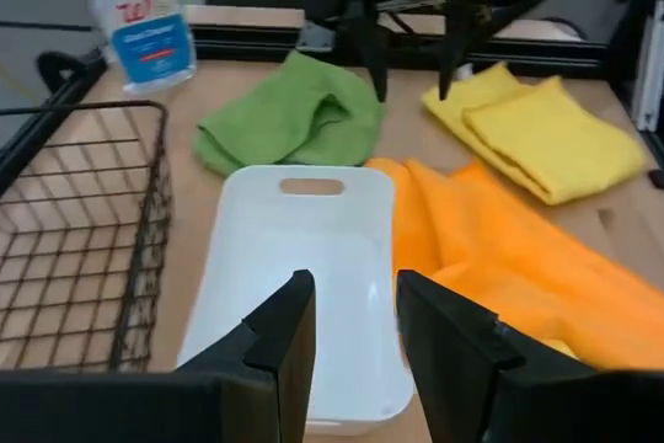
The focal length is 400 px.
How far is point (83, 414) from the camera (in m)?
0.035
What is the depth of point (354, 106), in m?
0.497
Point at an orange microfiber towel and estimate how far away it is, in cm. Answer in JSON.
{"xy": [475, 240], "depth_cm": 35.6}
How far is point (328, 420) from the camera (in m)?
0.250
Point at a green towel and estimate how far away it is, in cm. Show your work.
Location: (305, 118)
Endpoints: (205, 117), (380, 104)
Size in the image = sqrt((380 - 205)^2 + (117 - 104)^2) = 175 px
Real size: about 21.9 cm
Distance = focal length * real size / size in the image = 400 * 21.9 / 175 = 50.1 cm
